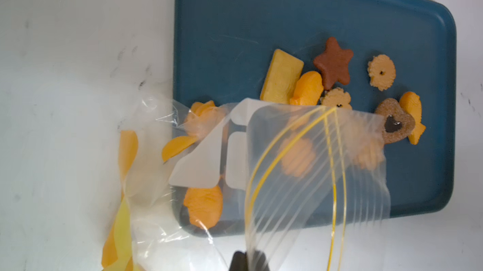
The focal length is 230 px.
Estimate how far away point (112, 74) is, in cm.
20.3
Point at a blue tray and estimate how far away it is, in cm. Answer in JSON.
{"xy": [256, 2], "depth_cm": 23.9}
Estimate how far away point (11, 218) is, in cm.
18.3
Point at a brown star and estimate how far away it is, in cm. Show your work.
Pixel: (330, 62)
Edges: (322, 84), (346, 49)
Apparent size = sqrt((346 - 322)^2 + (84 - 49)^2) = 42 px
True size: about 4.4 cm
Depth = focal length * true size / apparent size = 230 * 4.4 / 42 = 24.1 cm
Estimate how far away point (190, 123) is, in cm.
21.1
